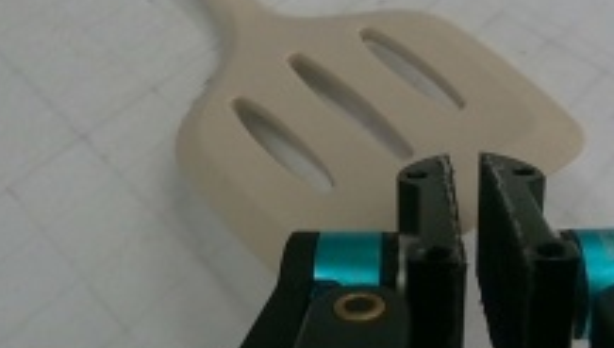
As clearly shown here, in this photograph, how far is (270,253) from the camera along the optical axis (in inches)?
5.84

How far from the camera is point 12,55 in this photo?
8.42 inches

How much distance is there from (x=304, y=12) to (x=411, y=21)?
3.7 centimetres

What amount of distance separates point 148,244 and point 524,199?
0.11 meters

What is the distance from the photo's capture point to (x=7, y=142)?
0.631ft

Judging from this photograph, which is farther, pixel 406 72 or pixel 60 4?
pixel 60 4

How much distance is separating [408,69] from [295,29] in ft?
0.13

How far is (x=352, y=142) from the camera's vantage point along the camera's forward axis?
163mm

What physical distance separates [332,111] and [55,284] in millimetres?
83

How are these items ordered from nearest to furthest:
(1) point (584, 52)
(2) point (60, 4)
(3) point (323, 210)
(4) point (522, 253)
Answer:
1. (4) point (522, 253)
2. (3) point (323, 210)
3. (1) point (584, 52)
4. (2) point (60, 4)

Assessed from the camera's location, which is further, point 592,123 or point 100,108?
point 100,108

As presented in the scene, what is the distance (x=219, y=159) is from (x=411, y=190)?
8.4 centimetres

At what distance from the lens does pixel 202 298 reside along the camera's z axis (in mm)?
153

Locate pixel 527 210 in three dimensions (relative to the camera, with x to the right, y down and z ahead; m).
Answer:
(0.031, 0.005, 0.082)

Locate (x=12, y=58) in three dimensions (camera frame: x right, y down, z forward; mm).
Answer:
(-92, -37, 213)

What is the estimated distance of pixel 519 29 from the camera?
18.7 centimetres

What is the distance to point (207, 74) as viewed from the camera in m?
0.20

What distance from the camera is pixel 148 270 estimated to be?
16.0 cm

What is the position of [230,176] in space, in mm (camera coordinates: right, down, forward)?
(-19, 1, 163)

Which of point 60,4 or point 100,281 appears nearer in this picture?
point 100,281

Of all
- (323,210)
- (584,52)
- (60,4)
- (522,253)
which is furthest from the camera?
(60,4)

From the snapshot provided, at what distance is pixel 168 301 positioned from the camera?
15.5cm

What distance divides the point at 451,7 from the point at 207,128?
0.09 metres
